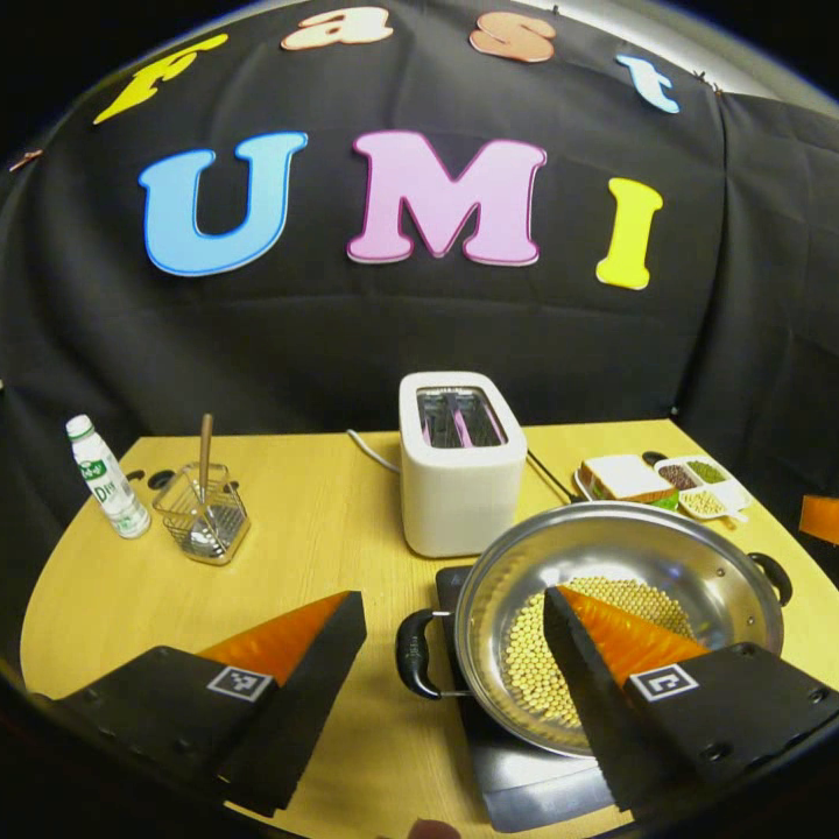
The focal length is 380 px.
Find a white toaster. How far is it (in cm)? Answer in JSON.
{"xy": [457, 499], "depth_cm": 37.2}
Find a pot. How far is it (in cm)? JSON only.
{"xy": [618, 540], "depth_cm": 31.3}
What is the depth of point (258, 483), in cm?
53.0
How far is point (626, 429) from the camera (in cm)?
69.1
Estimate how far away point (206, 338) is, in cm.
59.7
